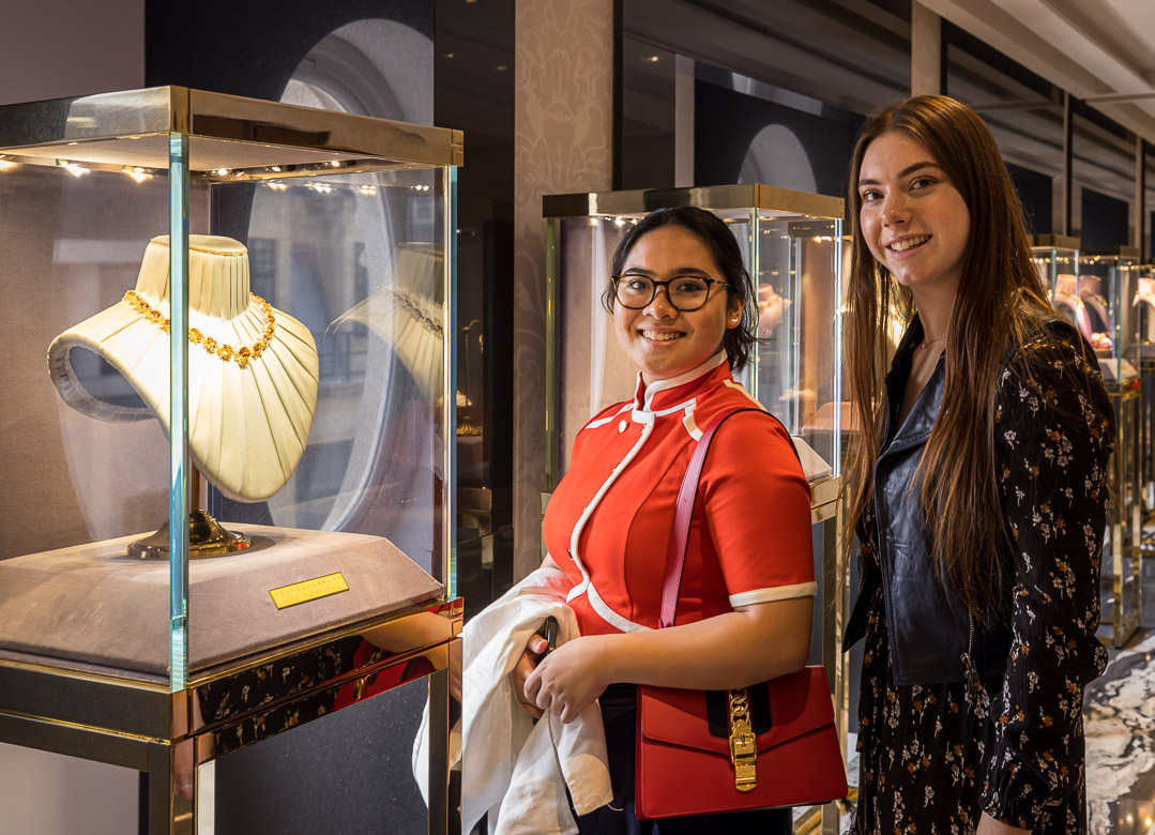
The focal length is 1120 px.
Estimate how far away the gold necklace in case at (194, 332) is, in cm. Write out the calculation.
Edge pixels: (124, 301), (272, 306)
True span ≈ 15.3 cm
Apparent span = √((272 - 124)² + (306 - 301)²) = 148 px
Distance = focal length × true span / apparent span = 1120 × 15.3 / 148 = 115.8 cm
